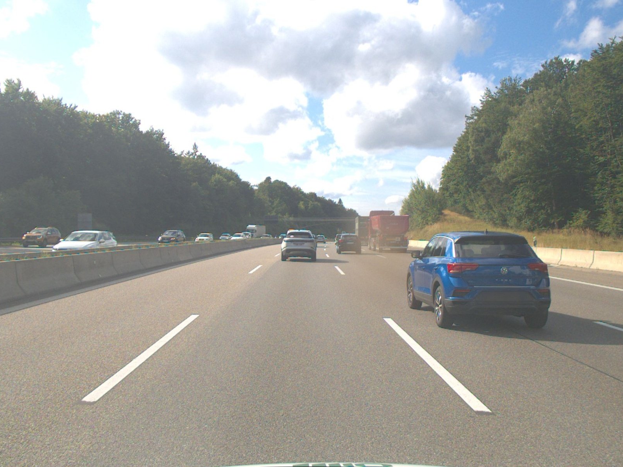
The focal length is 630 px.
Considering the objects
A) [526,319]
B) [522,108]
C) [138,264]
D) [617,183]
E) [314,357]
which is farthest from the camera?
[522,108]

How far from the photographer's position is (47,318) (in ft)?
36.4

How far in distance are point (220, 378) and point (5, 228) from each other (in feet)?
221

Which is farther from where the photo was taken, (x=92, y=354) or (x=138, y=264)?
(x=138, y=264)

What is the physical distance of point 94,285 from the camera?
17.8 meters

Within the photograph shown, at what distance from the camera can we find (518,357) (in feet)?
27.6

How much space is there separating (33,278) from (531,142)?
70.0 m

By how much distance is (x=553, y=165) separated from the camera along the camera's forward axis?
252 ft

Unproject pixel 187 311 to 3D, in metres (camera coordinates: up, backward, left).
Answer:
(-1.43, -12.18, 2.40)

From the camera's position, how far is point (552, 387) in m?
6.42

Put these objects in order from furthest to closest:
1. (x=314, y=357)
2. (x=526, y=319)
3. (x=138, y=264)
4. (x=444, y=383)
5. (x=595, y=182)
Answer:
(x=595, y=182)
(x=138, y=264)
(x=526, y=319)
(x=314, y=357)
(x=444, y=383)

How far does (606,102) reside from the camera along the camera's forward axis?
65.7 metres

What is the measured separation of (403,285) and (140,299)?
8.02 metres

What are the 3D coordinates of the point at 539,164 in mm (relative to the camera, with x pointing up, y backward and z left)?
(8080, -76968, -27956)

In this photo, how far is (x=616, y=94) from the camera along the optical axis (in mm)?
65531

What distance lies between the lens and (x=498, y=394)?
606cm

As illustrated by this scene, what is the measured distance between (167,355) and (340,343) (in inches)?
95.5

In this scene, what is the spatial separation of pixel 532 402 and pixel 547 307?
3042 millimetres

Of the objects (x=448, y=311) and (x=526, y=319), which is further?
(x=448, y=311)

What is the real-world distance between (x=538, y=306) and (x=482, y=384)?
261cm

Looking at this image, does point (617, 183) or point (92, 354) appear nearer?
point (92, 354)

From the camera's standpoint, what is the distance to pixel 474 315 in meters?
8.75

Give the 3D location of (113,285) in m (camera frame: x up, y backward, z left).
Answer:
(-1.42, -18.04, 5.68)
